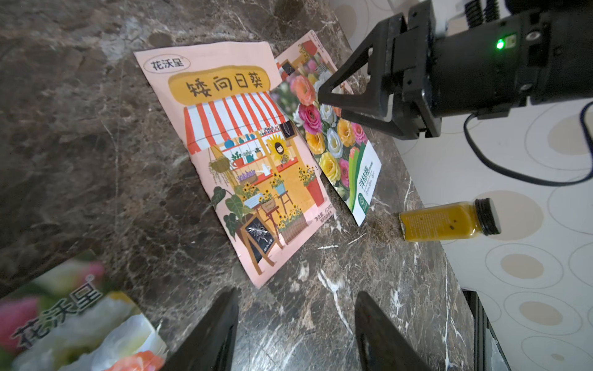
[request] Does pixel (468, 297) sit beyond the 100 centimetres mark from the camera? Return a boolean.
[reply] false
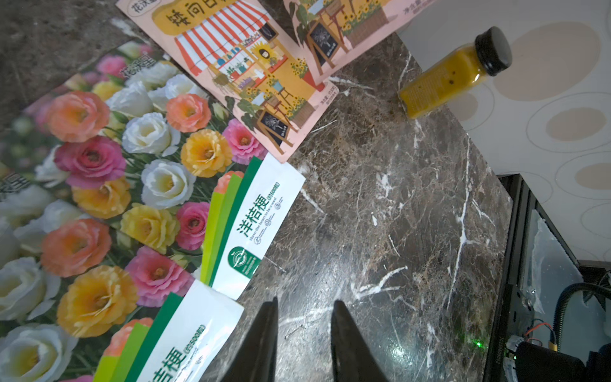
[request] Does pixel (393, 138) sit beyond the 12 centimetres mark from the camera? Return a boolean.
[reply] true
